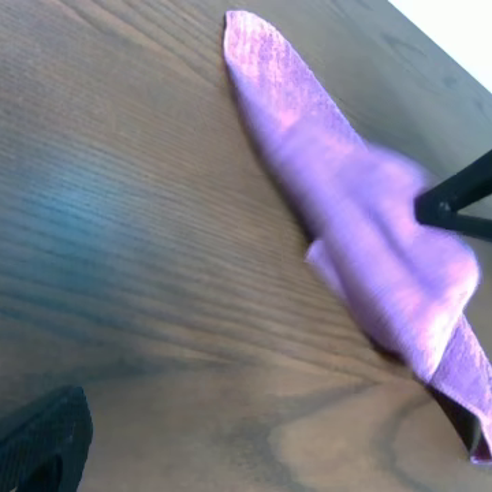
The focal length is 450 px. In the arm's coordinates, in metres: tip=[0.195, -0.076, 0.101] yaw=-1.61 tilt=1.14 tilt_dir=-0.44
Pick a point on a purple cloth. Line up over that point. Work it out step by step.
Purple cloth: at (395, 265)
Spot straight below the gripper: (94, 448)
Error right in the picture ≈ 0.138 m
Error up in the picture ≈ 0.107 m
Picture right, in the arm's axes = (cos(yaw), sin(yaw)) = (cos(-1.61), sin(-1.61)) = (-0.039, -0.999)
Picture up, in the arm's axes = (-sin(yaw), cos(yaw)) = (0.999, -0.039)
Move = error right × picture right + error up × picture up = 0.138 × (-0.039, -0.999) + 0.107 × (0.999, -0.039) = (0.102, -0.142) m
New position = tip + move = (0.195, -0.076) + (0.102, -0.142) = (0.297, -0.218) m
Distance to move = √(0.102² + (-0.142)²) = 0.175 m
Lined up before the move (within 0.02 m)? 0.175 ≥ 0.02, so no
